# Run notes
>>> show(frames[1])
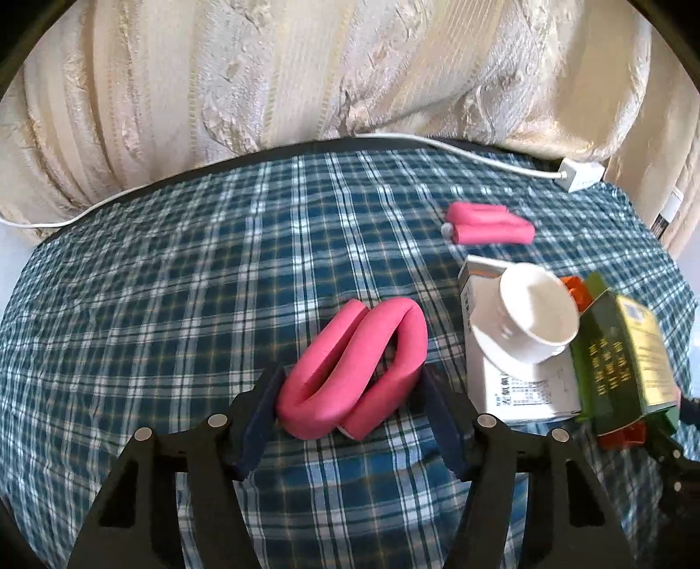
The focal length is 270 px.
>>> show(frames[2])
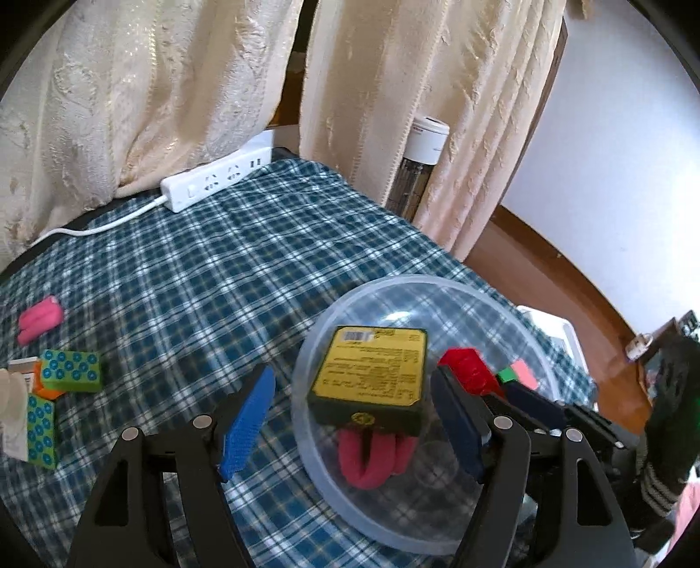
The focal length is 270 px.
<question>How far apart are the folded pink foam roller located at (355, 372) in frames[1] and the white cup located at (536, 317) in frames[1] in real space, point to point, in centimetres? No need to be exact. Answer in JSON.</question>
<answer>{"estimate_cm": 9}</answer>
